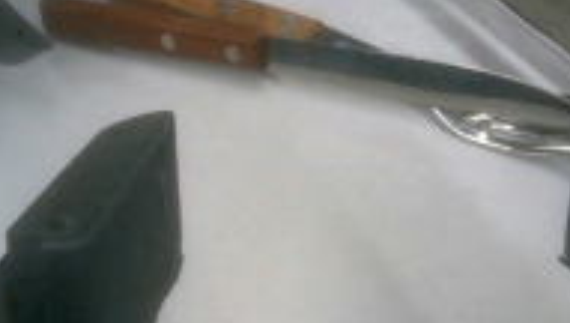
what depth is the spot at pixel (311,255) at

Roughly 0.190 m from the viewpoint.

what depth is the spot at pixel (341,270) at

Roughly 0.186 m from the viewpoint.

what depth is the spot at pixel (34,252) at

Roughly 0.066 m from the viewpoint.

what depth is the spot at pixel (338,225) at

Roughly 0.192 m from the viewpoint.

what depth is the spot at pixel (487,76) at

Roughly 0.194 m from the viewpoint.

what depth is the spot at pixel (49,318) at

Roughly 0.068 m from the viewpoint.

